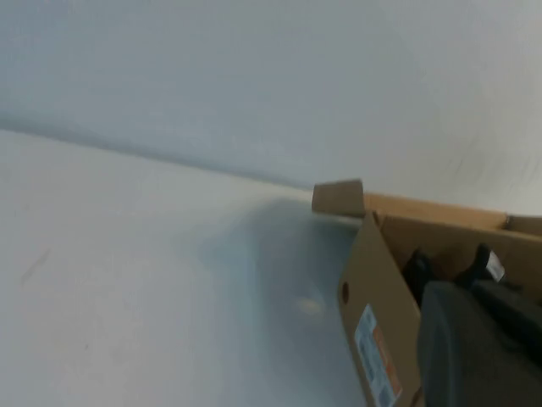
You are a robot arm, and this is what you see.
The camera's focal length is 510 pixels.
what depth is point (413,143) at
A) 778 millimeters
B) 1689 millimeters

A

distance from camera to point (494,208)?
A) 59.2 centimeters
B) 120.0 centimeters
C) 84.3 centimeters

C

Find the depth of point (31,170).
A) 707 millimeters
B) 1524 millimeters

A

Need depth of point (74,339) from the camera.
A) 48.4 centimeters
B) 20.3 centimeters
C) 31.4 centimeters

A

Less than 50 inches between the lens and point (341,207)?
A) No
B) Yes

B

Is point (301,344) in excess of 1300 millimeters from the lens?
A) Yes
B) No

B

